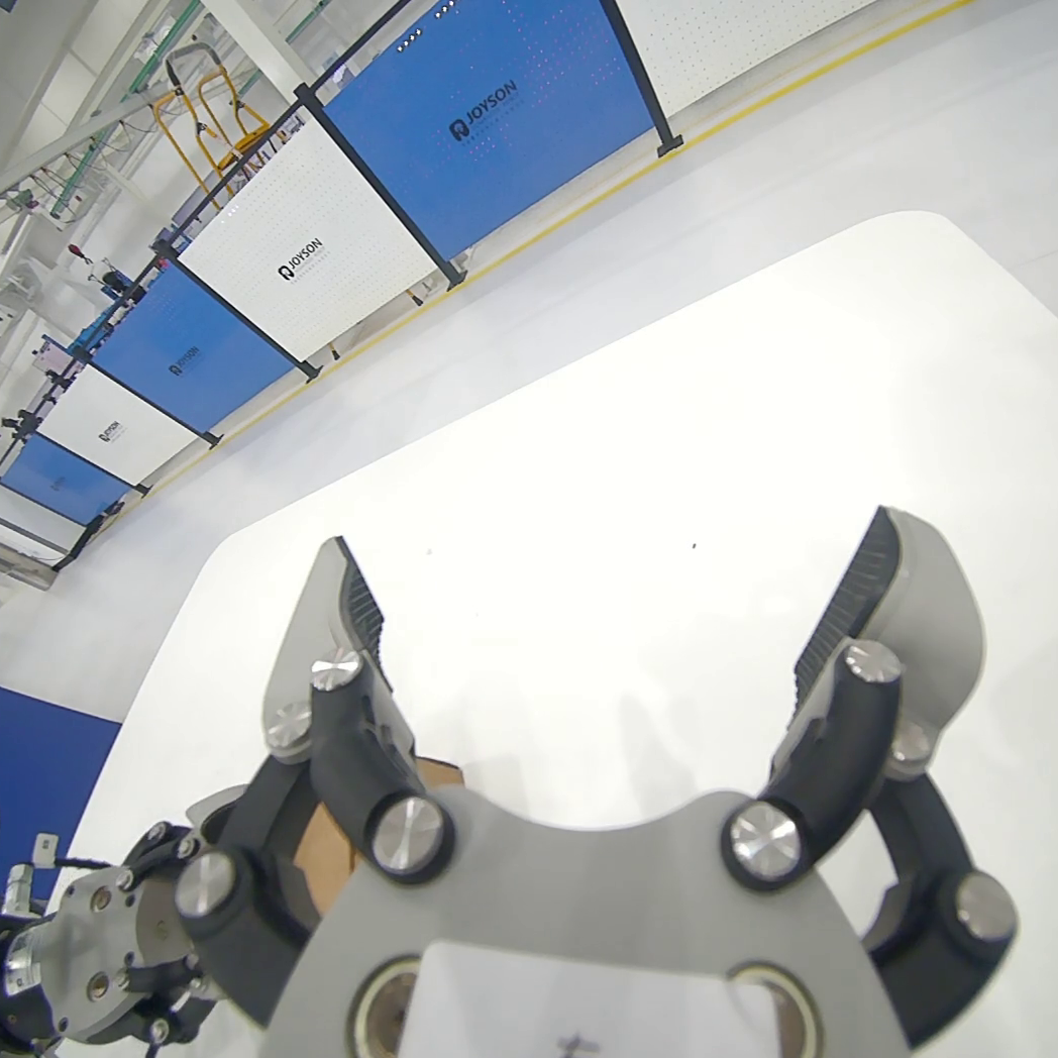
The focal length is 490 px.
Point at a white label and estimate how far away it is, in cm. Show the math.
Location: (483, 1004)
Opposite edges: (410, 1003), (772, 1003)
Apparent size = 772 - 410 = 362 px
Real size: about 3.5 cm
Depth = focal length * real size / apparent size = 490 * 3.5 / 362 = 4.7 cm
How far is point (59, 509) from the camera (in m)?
4.16
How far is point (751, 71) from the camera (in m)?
2.32
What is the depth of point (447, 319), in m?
2.94
